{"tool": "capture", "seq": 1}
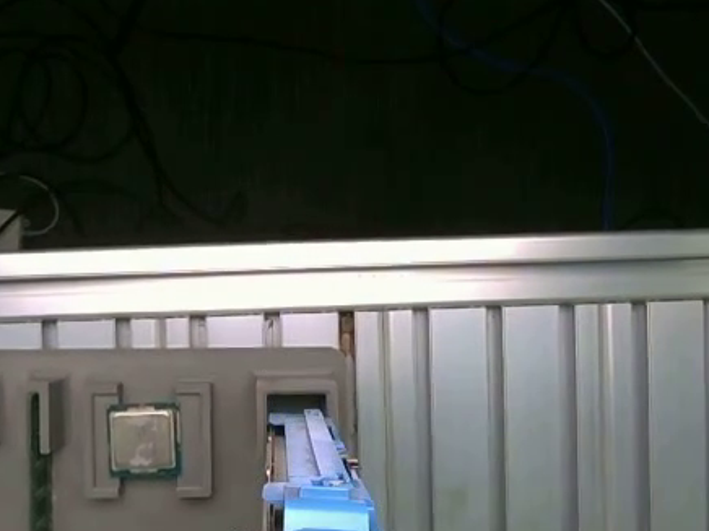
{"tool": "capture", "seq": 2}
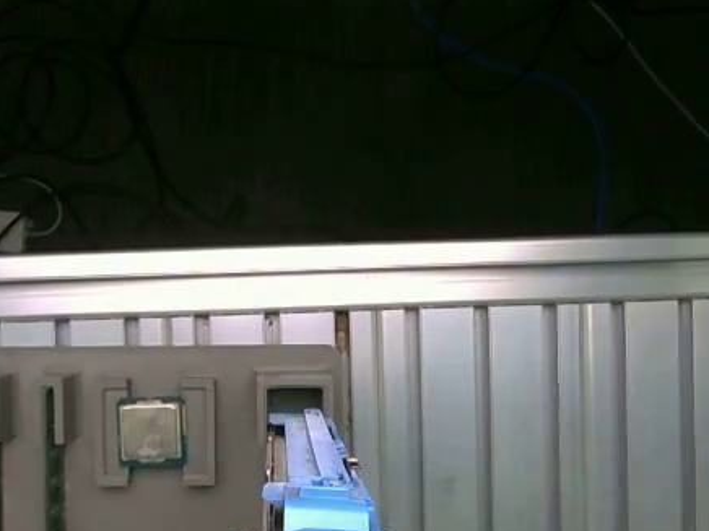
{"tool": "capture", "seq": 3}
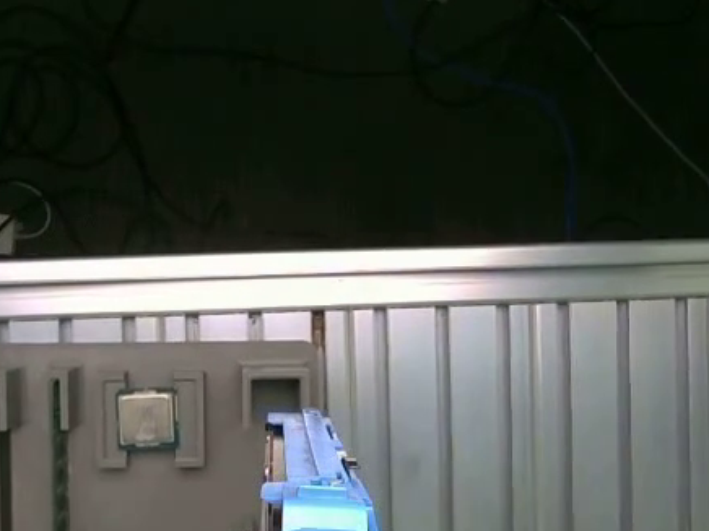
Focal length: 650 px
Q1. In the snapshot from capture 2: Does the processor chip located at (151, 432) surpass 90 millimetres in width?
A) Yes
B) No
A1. B)

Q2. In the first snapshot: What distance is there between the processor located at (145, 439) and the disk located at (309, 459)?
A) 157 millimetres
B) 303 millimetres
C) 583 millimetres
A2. A)

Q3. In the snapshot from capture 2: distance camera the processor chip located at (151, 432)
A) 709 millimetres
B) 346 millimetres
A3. B)

